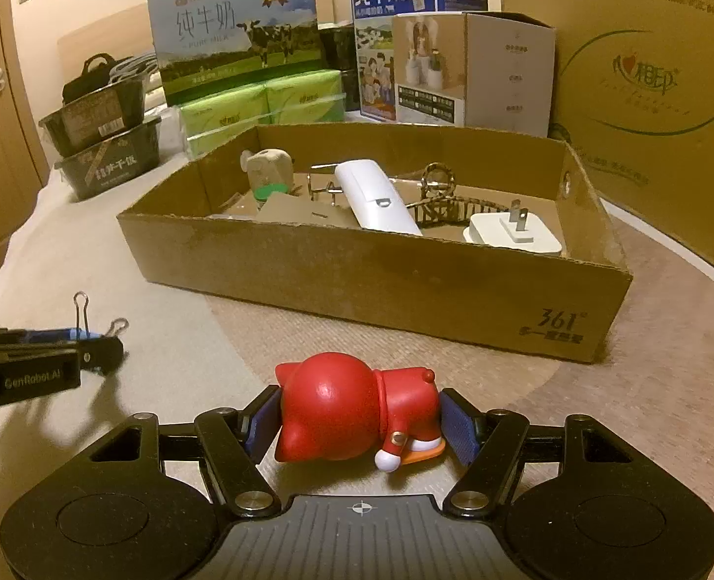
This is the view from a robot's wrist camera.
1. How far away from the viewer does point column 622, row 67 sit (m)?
0.239m
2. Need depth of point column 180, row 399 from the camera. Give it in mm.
183mm
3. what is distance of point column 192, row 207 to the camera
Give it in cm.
31.1cm
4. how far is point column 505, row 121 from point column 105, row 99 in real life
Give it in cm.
56.1cm
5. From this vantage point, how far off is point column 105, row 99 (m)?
0.415m
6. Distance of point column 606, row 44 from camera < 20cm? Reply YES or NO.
NO
